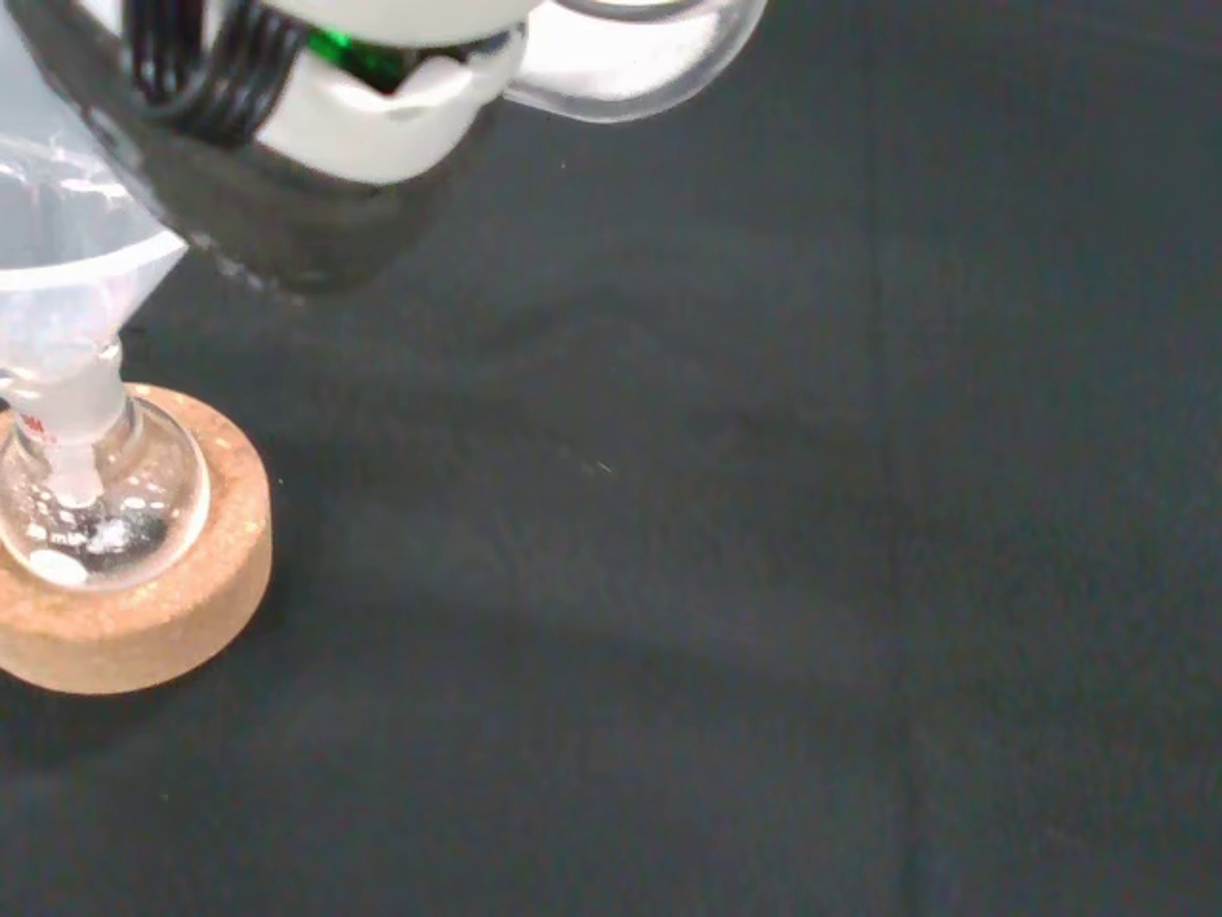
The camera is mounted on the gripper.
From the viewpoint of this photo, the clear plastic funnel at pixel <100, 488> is 26.7 centimetres away.
